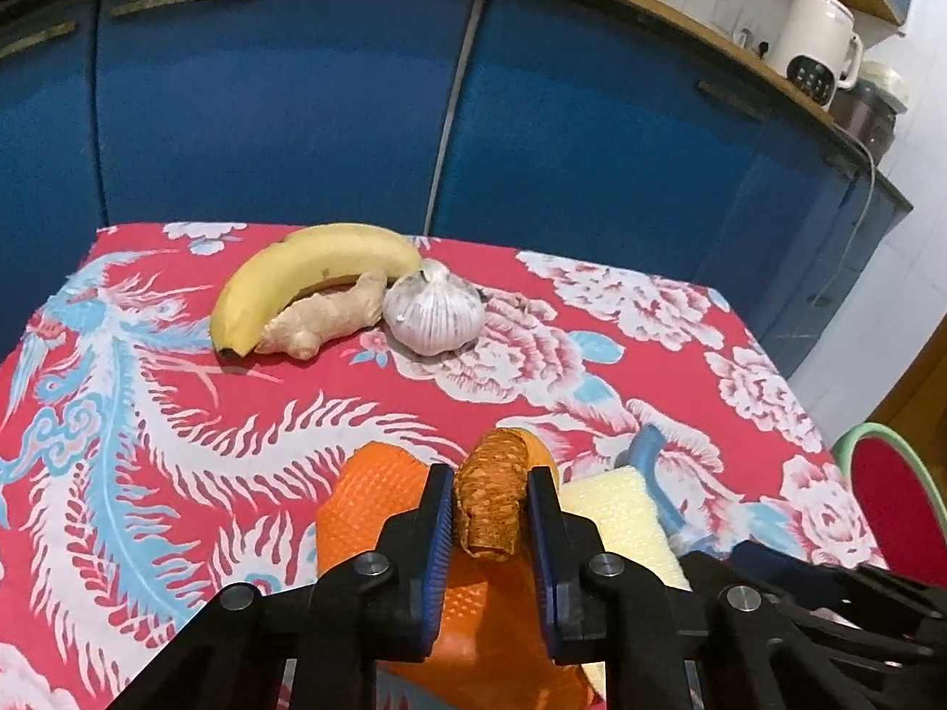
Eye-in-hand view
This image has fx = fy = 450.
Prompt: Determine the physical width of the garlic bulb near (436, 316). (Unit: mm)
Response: 53 millimeters

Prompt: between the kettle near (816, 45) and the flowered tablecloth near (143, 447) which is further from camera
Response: the kettle

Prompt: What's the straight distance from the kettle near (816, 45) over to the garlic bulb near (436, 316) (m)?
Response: 0.954 meters

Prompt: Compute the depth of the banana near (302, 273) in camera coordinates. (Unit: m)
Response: 0.233 meters

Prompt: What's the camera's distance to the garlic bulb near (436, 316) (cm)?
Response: 22.5 centimeters

